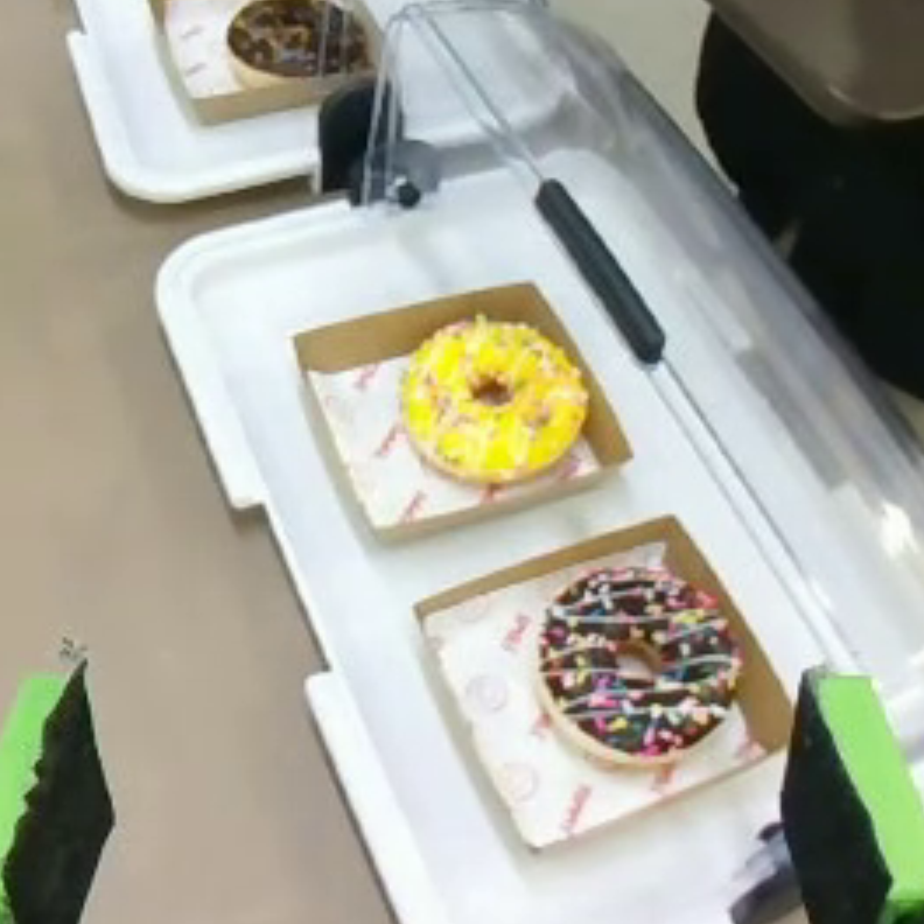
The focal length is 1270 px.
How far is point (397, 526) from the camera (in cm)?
60.4
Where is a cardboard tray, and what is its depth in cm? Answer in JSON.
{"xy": [369, 341], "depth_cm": 68.0}
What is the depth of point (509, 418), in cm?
63.7
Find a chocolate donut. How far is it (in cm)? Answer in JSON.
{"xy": [635, 649], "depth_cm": 54.9}
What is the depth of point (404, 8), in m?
0.66
